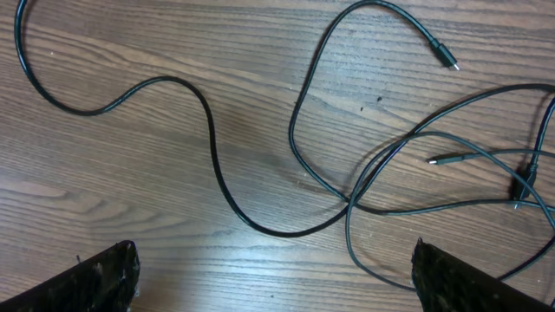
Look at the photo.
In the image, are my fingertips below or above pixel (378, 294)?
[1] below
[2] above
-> [2]
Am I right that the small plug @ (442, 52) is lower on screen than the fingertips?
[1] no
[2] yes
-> [1]
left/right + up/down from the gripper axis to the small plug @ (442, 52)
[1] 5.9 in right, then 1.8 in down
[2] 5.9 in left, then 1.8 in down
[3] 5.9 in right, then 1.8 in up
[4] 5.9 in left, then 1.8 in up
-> [3]
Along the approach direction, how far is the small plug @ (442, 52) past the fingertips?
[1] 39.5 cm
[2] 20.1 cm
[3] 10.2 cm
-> [2]
